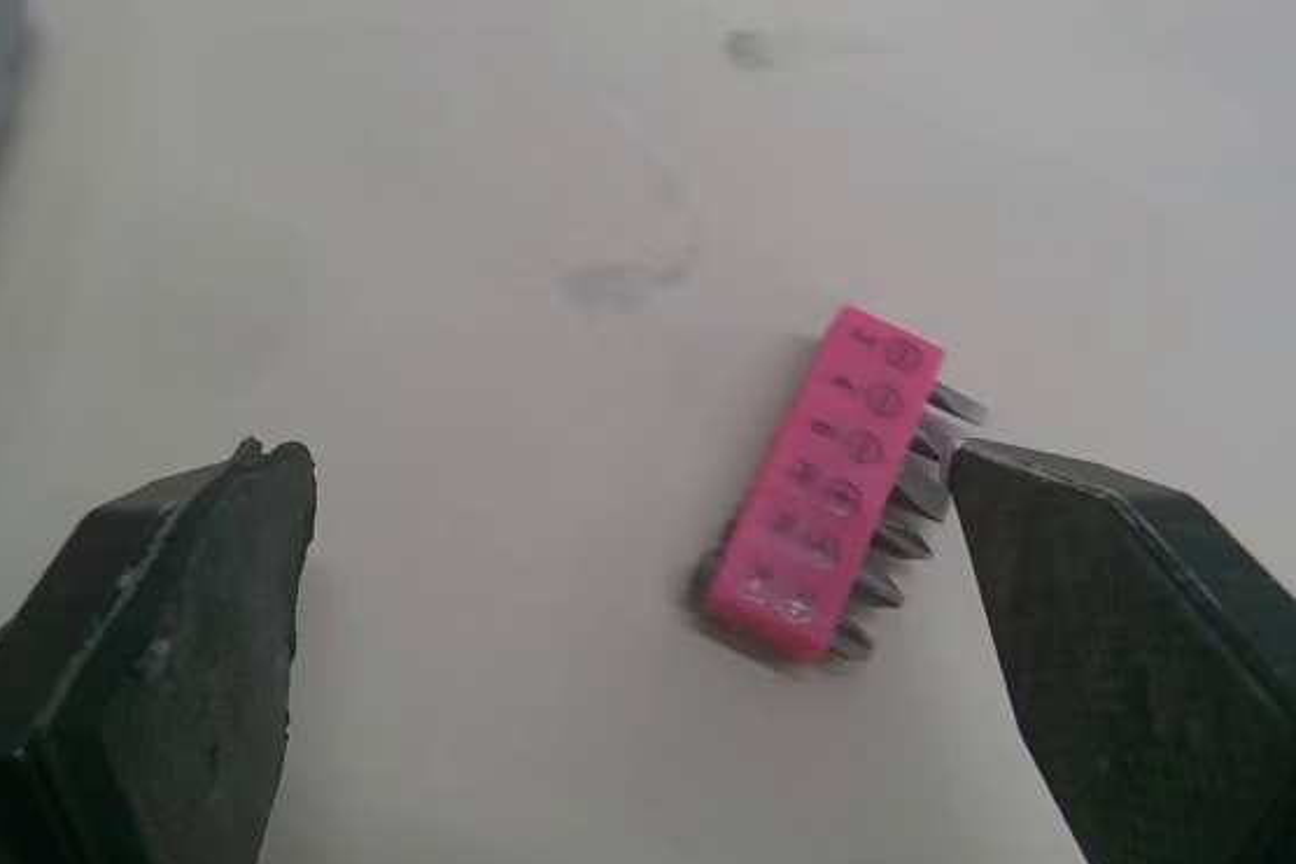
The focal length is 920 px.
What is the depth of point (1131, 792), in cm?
6.7
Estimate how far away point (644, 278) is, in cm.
14.2
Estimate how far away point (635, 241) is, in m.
0.14
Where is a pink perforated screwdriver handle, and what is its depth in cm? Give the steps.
Position in the image: (779, 585)
Edges: (765, 459), (882, 511)
Span in the image = √((882 - 765)² + (511 - 459)²) = 128 px
Actual span ≈ 1.6 cm
Depth = focal length · actual span / span in the image = 920 · 1.6 / 128 = 11.5 cm
